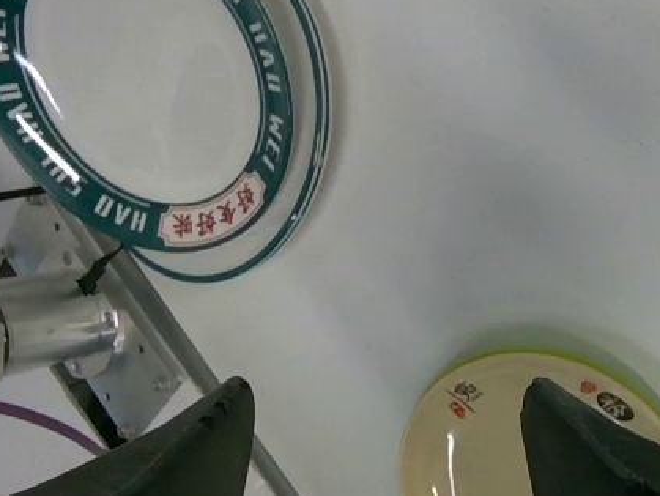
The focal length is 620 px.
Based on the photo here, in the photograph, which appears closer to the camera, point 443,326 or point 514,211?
point 514,211

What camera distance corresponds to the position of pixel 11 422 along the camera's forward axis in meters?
0.559

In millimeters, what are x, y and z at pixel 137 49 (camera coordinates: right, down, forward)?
(-112, -116, 387)

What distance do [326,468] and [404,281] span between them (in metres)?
0.131

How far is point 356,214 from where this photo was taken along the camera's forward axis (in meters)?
0.338

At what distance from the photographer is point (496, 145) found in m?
0.290

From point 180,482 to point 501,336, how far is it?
228 millimetres

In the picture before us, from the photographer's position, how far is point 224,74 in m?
0.369

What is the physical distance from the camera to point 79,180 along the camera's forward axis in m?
0.406

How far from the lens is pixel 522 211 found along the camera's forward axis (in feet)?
0.941

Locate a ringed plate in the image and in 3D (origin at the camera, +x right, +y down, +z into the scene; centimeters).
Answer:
(309,87), at (-1.0, -8.6, 34.5)

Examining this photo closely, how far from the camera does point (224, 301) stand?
40.2cm

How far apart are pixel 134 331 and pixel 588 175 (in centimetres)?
32.0

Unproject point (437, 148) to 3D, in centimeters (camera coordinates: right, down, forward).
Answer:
(5.3, -4.9, 30.8)

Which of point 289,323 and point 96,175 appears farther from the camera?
point 96,175

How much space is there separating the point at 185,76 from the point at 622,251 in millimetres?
266

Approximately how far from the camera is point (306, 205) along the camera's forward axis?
1.162 ft
